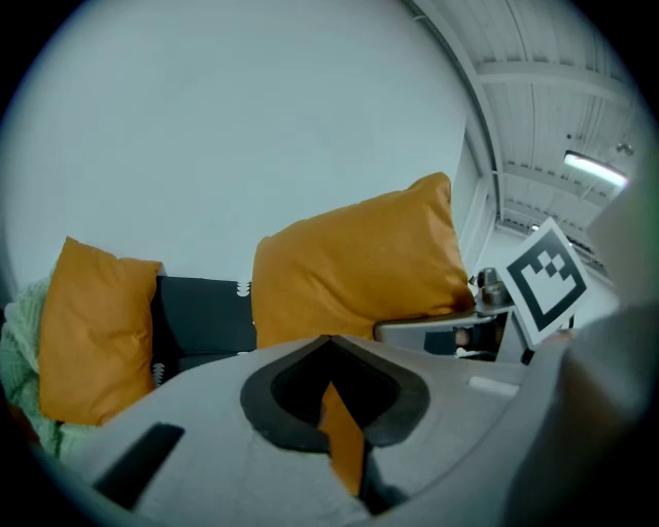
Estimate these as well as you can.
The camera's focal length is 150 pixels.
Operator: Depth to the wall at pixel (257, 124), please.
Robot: 15.0 in
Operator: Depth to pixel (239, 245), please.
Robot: 20.6 in
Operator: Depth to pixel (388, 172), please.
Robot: 28.1 in
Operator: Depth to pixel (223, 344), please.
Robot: 21.1 in
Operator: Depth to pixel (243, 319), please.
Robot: 22.5 in
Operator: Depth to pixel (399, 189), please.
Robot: 31.3 in
